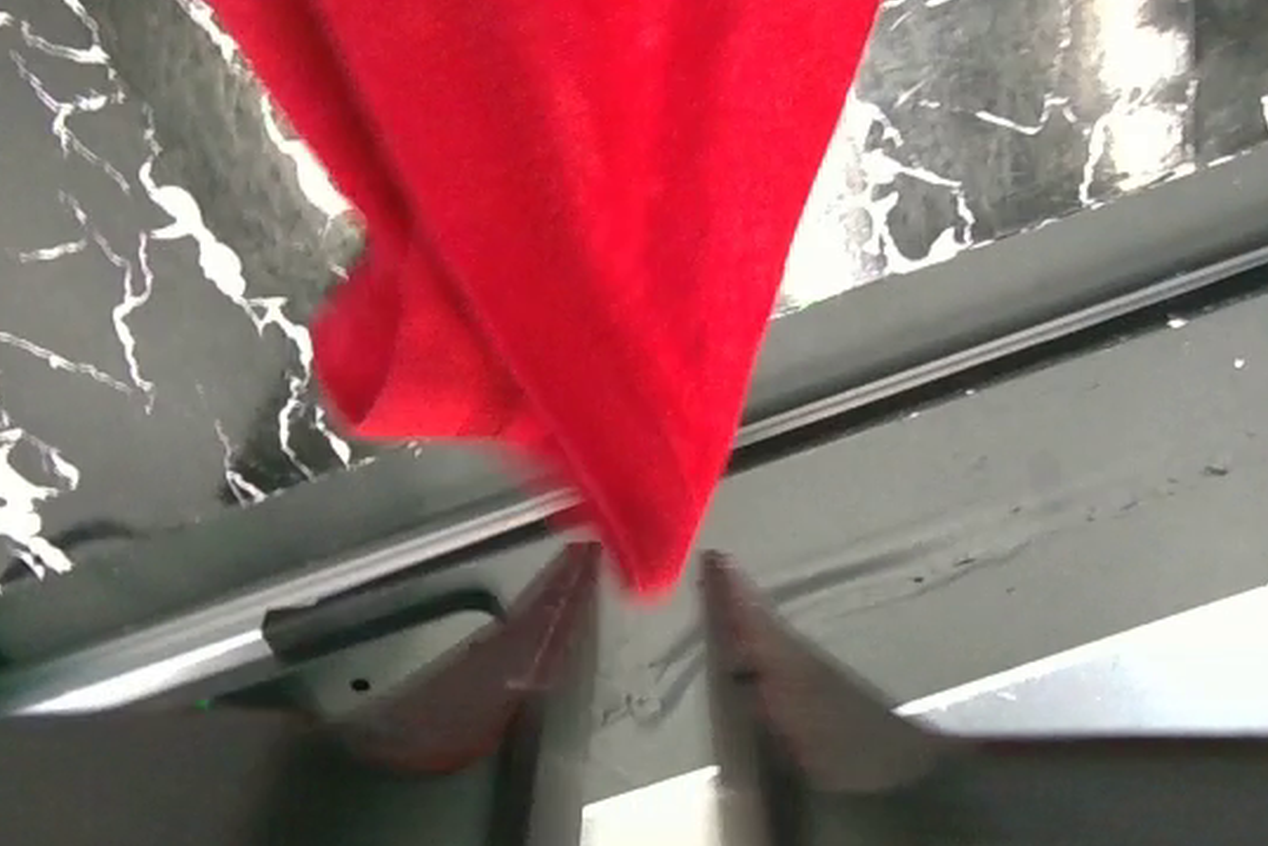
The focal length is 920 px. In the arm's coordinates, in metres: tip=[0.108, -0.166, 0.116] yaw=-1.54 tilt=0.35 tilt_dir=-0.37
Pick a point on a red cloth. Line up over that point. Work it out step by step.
Red cloth: at (571, 81)
Where the gripper would land: (606, 350)
Gap right in the image ≈ -0.005 m
Gap up in the image ≈ 0.059 m
Image right, in the arm's axes = (cos(yaw), sin(yaw)) = (cos(-1.54), sin(-1.54)) = (0.031, -1.000)
Image up, in the arm's axes = (-sin(yaw), cos(yaw)) = (1.000, 0.031)
Move = gap right × image right + gap up × image up = -0.005 × (0.031, -1.000) + 0.059 × (1.000, 0.031) = (0.059, 0.007) m
Target = tip + move = (0.108, -0.166) + (0.059, 0.007) = (0.167, -0.159) m
Length of the move = √(0.059² + 0.007²) = 0.059 m
Lined up before the move (within 0.02 m)? 0.059 ≥ 0.02, so no
